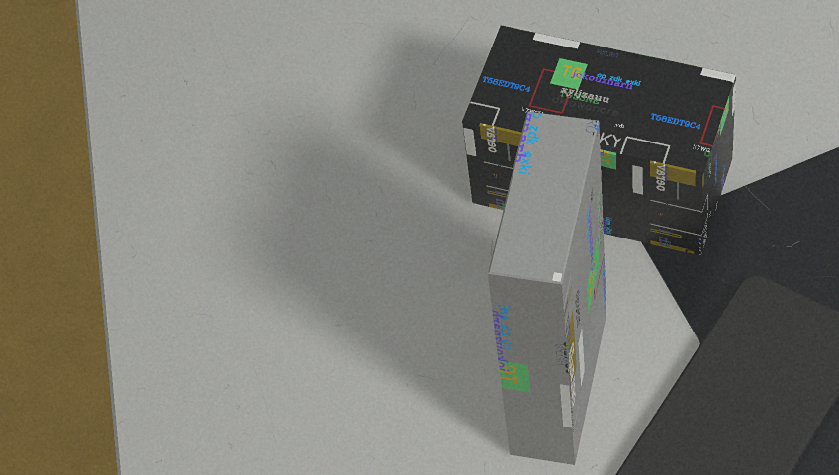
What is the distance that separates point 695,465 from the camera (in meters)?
1.110

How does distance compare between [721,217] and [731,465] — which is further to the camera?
[721,217]

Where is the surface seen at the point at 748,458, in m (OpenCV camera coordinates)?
(0.159, 0.107, 1.110)

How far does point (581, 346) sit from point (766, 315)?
11.9 centimetres

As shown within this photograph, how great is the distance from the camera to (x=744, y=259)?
1.181 metres

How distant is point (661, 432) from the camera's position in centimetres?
112.2

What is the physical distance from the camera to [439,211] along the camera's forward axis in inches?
47.91

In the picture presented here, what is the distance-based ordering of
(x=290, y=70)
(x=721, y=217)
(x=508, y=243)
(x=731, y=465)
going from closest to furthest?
(x=508, y=243), (x=731, y=465), (x=721, y=217), (x=290, y=70)

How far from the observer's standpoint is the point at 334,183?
123.3 cm

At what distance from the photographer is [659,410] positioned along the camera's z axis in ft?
3.704

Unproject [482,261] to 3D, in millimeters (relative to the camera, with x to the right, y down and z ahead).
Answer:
(33, 13, 1197)

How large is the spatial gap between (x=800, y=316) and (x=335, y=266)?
24.2 centimetres

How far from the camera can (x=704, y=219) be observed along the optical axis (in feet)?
3.822

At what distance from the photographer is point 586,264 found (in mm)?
1060

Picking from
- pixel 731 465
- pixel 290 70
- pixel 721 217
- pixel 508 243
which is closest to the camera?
pixel 508 243

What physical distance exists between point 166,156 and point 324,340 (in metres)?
0.151

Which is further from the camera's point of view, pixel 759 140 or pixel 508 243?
pixel 759 140

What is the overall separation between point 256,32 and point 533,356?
0.335m

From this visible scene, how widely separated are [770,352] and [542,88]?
175mm

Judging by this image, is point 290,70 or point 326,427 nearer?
point 326,427

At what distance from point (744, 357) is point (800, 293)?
0.173 ft

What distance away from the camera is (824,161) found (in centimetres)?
121.0

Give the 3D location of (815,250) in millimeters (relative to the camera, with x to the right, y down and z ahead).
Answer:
(204, 7, 1180)
